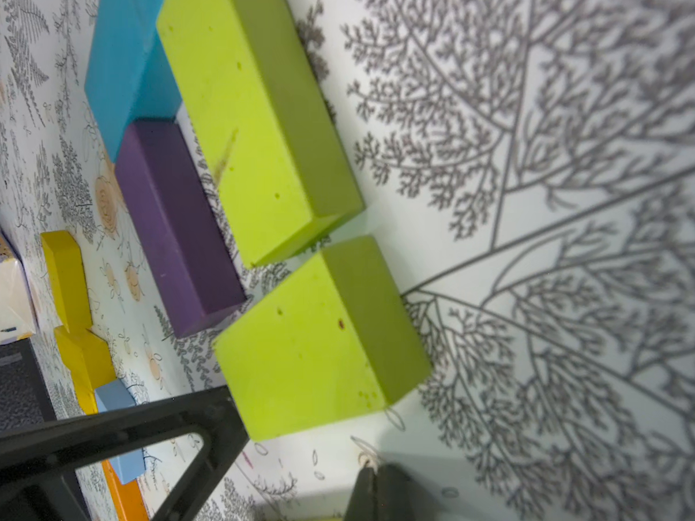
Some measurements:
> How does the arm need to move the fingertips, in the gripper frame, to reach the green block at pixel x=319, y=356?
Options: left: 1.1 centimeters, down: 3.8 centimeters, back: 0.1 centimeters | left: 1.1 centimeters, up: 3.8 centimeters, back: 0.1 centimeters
left: 1.1 centimeters, up: 3.8 centimeters, back: 0.1 centimeters
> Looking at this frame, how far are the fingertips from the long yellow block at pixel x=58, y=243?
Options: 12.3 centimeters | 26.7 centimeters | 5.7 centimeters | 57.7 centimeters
26.7 centimeters
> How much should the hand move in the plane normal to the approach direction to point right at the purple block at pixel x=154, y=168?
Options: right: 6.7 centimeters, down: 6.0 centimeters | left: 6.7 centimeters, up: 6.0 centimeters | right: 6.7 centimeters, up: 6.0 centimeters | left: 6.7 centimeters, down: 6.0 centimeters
left: 6.7 centimeters, up: 6.0 centimeters
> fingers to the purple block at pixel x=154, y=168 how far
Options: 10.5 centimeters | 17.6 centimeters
10.5 centimeters
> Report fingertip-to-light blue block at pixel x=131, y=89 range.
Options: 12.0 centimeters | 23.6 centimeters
12.0 centimeters
